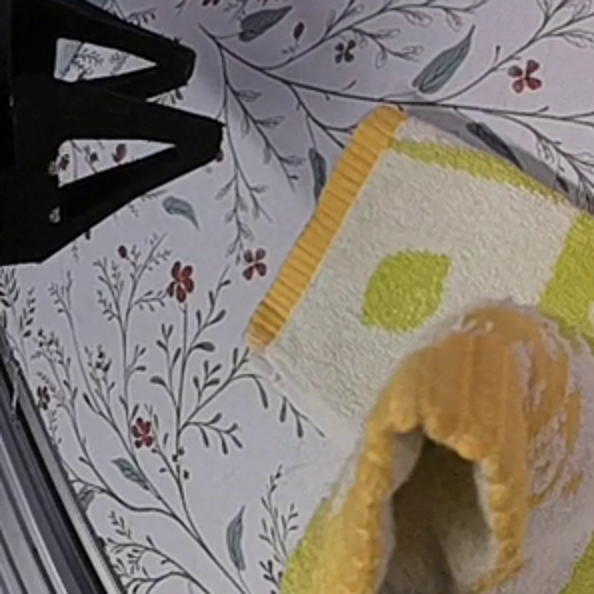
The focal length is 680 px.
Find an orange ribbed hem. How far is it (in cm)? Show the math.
Position in the image: (377, 131)
Opposite edges: (252, 348), (389, 108)
Span in the image = sqrt((389 - 252)**2 + (348 - 108)**2) = 276 px
True span ~ 11.0 cm
Distance from the camera = focal length * true span / span in the image = 680 * 11.0 / 276 = 27.1 cm
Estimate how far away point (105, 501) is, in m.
0.333
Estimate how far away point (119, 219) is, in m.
0.360
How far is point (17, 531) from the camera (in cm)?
37.7
